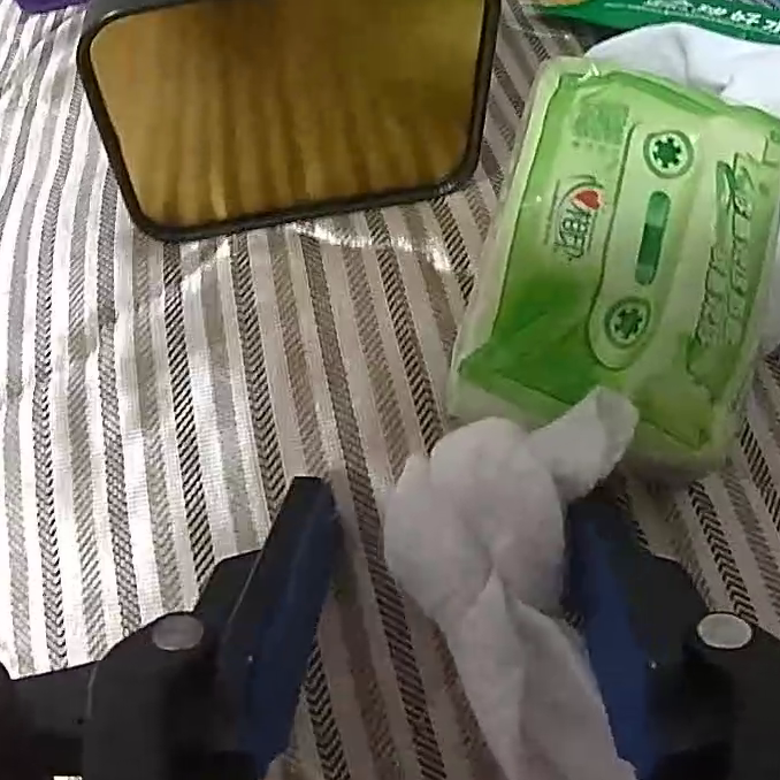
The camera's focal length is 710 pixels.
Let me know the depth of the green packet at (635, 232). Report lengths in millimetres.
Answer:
122 mm
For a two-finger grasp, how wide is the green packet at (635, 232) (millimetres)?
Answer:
51 mm
